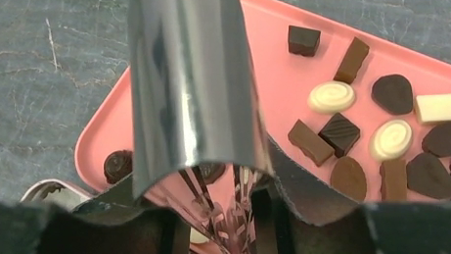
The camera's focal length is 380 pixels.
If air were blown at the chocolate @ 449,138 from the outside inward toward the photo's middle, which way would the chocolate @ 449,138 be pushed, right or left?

left

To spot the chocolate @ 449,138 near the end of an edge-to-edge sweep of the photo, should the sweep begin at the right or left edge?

left

